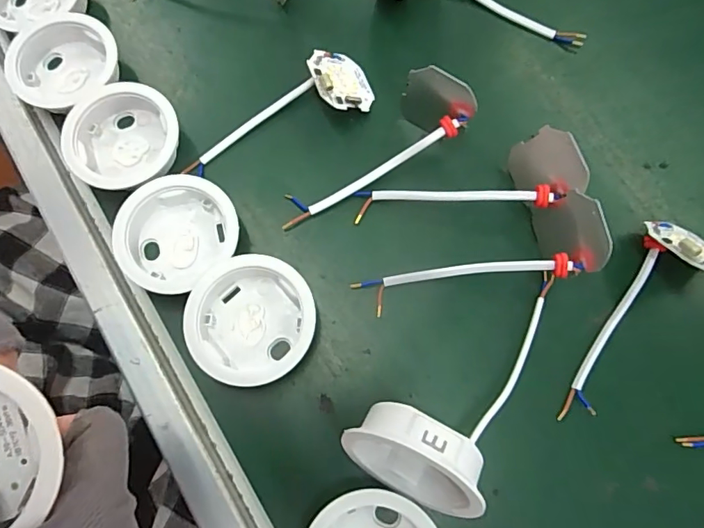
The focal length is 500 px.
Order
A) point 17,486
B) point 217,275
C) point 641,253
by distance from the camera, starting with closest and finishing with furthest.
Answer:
point 17,486 → point 217,275 → point 641,253

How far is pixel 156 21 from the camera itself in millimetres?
368

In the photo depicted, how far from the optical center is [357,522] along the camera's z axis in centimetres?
27.7

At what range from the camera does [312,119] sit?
0.343 m

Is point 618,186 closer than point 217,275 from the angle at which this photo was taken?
No

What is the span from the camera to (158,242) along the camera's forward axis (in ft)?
1.037

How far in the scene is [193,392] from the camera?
0.983ft

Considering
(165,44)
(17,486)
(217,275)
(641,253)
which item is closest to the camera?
(17,486)

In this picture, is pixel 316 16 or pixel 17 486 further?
pixel 316 16

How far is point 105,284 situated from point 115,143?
0.328 feet

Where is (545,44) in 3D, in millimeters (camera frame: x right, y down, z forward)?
(139, -157, 358)

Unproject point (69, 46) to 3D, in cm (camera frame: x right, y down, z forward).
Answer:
(-20.3, -15.7, 35.3)

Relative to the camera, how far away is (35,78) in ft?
1.117

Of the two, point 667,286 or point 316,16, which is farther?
point 316,16

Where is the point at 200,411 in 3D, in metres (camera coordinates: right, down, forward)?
(-0.089, 0.086, 0.296)

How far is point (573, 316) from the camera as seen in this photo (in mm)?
309

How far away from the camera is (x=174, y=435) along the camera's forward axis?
0.280 m

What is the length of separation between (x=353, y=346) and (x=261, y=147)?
14.7 centimetres

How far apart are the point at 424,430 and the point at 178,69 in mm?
301

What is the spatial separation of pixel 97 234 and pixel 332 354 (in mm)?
170

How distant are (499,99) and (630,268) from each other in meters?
0.140

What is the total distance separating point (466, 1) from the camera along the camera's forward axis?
36.6cm

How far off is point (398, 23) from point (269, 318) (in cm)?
23.5
